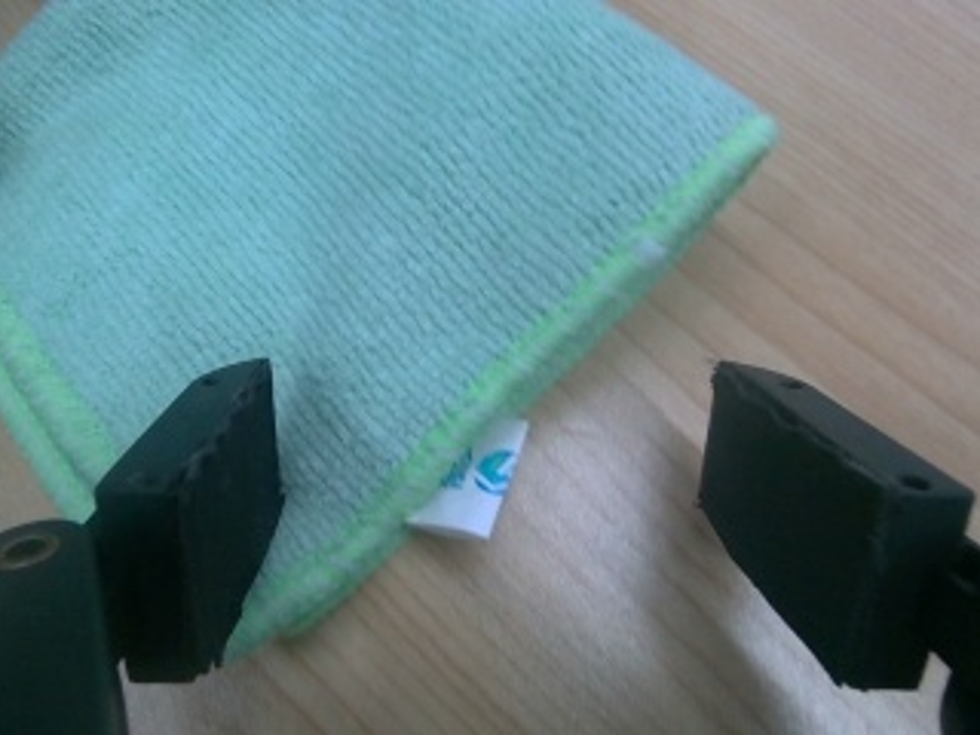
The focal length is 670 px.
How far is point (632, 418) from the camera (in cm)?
11.4
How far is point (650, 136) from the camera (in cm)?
10.0
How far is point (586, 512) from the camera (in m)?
0.108
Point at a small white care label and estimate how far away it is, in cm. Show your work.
Location: (460, 512)
Edge pixels: (442, 535), (525, 436)
Size in the image = √((525 - 442)² + (535 - 436)²) = 129 px
True size ≈ 2.1 cm
Distance from the camera = focal length · true size / size in the image = 670 · 2.1 / 129 = 10.9 cm
